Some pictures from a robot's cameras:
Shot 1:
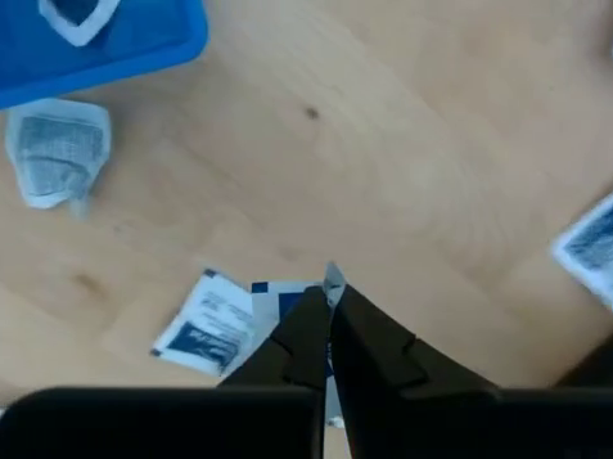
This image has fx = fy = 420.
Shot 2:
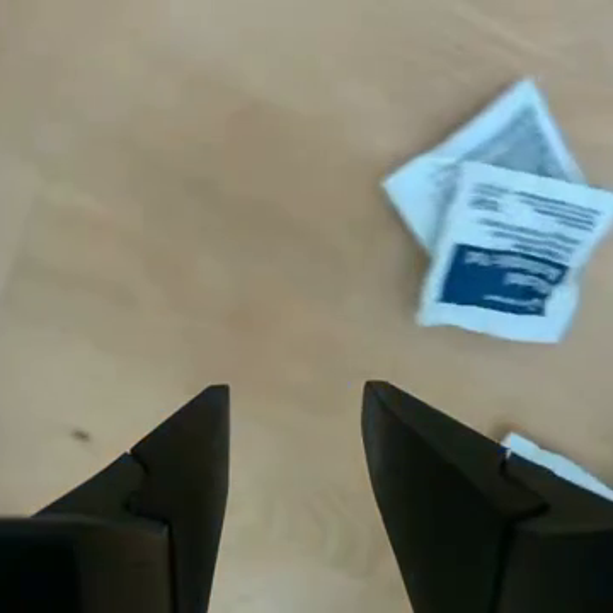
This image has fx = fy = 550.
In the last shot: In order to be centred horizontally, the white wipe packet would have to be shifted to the left.
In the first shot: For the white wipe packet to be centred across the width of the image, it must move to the right.
